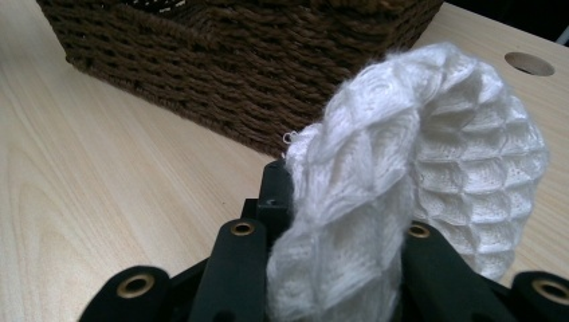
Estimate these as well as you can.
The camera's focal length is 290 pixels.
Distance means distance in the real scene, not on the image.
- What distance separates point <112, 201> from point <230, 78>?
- I'd say 10.6 cm.
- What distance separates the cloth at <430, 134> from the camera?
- Its depth is about 8.7 cm.
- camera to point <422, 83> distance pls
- The camera is 7.2 cm from point <422, 83>.
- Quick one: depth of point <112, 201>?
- Point <112, 201> sits about 17.9 cm away.
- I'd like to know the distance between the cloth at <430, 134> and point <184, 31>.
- approx 15.6 cm
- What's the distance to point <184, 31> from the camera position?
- Somewhere near 17.8 cm.
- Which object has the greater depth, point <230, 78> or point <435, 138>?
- It would be point <230, 78>.
